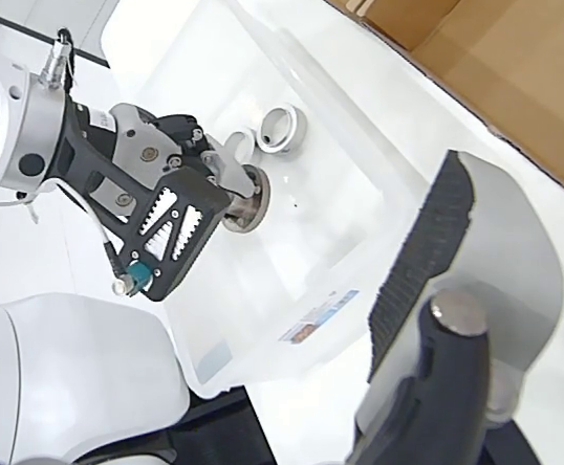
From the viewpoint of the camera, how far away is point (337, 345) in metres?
0.40

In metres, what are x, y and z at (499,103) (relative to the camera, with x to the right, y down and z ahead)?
(0.139, -0.085, 0.346)

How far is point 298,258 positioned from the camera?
44.3 centimetres

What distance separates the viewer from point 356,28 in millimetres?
438

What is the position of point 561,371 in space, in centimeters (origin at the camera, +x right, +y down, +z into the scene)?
(14.9, 7.5, 30.6)

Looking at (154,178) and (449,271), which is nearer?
(449,271)

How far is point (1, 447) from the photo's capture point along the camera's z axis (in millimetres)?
421

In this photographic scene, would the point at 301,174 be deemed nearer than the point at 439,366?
No

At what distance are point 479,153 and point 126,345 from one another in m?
0.39

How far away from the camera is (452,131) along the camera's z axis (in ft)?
1.21

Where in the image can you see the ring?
(281, 127)

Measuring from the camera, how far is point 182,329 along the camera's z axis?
15.22 inches

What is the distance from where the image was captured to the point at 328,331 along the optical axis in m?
0.39

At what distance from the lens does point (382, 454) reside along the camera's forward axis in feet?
0.23

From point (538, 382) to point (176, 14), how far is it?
1.990ft

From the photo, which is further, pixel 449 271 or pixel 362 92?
pixel 362 92

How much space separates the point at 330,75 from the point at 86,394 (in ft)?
1.22

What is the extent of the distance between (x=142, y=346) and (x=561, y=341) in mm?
399
